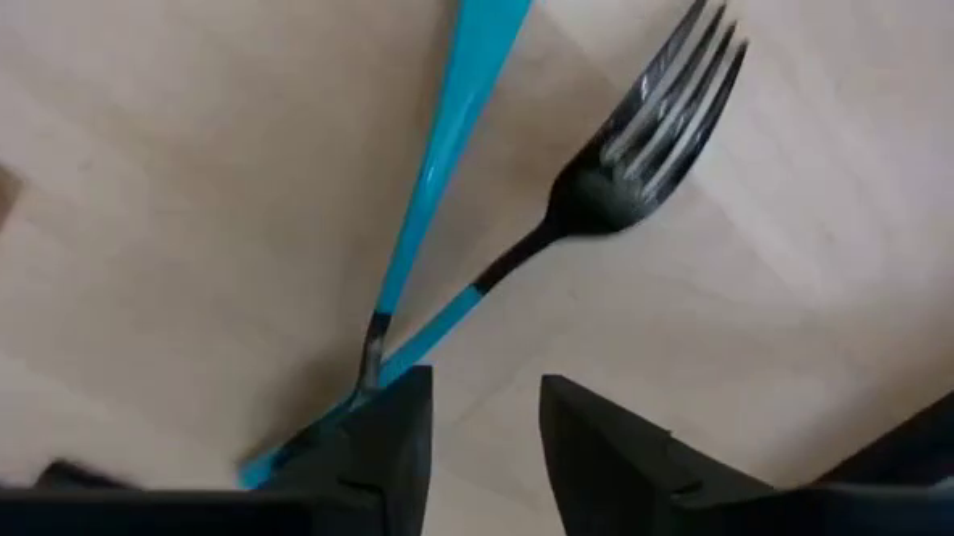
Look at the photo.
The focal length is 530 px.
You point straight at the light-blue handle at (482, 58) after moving 0.3 cm left and 6.2 cm up.
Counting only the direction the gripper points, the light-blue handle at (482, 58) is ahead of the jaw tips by 1.0 cm.
